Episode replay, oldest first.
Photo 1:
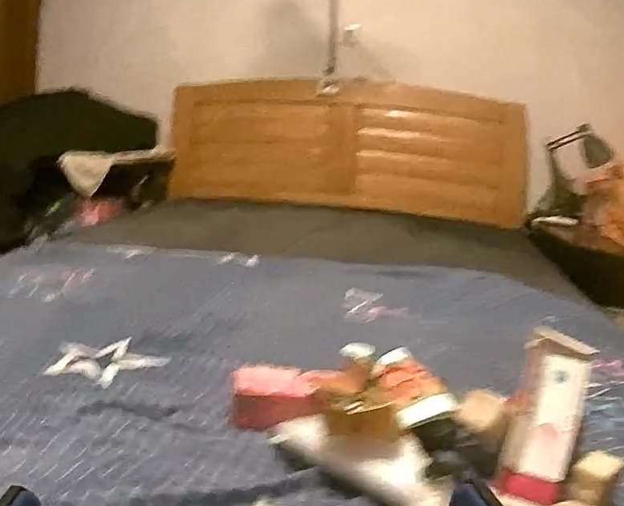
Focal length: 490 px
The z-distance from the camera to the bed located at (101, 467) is 0.32 m.
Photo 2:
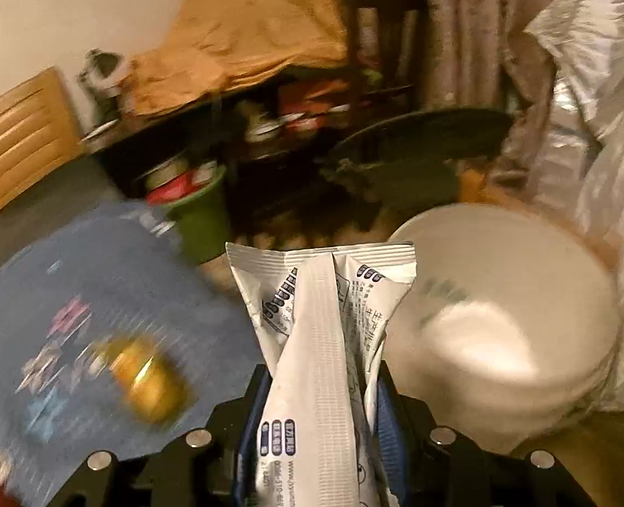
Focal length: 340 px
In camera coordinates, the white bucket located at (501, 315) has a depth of 0.34 m.
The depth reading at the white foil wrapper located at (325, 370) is 0.09 m.
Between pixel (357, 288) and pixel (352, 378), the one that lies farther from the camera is pixel (357, 288).
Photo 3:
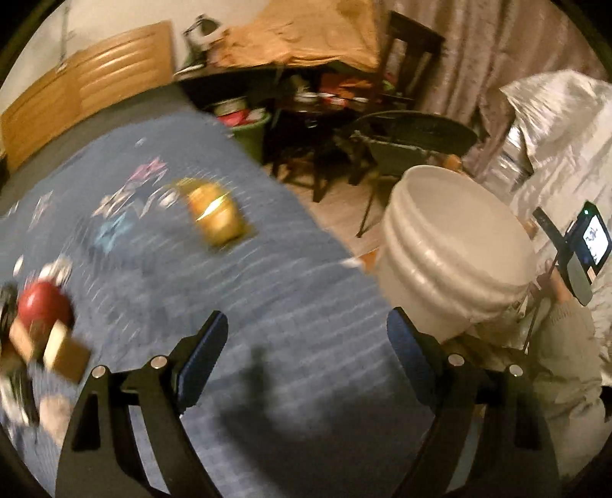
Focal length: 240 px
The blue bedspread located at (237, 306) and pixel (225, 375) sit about 0.05 m from each other.
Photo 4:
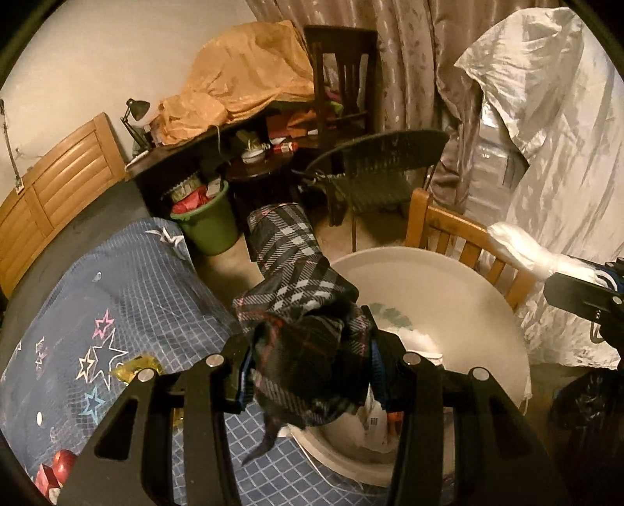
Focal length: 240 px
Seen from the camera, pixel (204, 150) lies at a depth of 1.03 m.
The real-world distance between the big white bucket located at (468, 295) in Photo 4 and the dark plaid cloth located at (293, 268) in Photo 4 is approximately 0.24 m.
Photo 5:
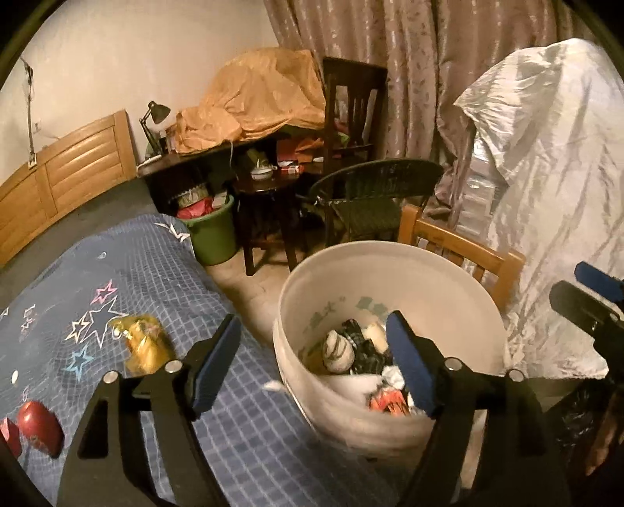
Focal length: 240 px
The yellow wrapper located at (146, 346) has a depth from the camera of 0.19 m.
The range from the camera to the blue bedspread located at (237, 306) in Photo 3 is 0.17 m.
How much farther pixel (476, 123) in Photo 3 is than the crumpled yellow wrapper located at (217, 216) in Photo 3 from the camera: 0.59 m.
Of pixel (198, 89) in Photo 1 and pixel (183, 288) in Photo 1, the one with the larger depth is pixel (198, 89) in Photo 1.
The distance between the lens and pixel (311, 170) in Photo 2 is 1.36 m.
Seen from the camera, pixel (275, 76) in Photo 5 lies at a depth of 1.06 m.
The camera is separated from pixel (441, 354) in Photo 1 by 0.62 m.
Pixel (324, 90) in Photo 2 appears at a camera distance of 1.21 m.
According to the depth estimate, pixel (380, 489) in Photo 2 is 0.07 m from the camera.
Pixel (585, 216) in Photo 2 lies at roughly 0.40 m from the camera.
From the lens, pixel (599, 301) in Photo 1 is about 1.37 m away.
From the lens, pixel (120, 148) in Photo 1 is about 1.90 m away.
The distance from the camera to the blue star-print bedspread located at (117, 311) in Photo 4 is 0.31 m.
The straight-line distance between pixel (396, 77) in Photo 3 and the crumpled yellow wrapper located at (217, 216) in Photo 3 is 1.20 m.
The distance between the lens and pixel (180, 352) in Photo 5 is 0.22 m.
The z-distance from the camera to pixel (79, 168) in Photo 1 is 1.63 m.
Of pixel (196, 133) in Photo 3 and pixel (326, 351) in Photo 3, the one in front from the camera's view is pixel (326, 351) in Photo 3.
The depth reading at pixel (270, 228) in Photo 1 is 1.52 m.
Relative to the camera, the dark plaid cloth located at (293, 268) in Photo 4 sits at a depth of 0.11 m.
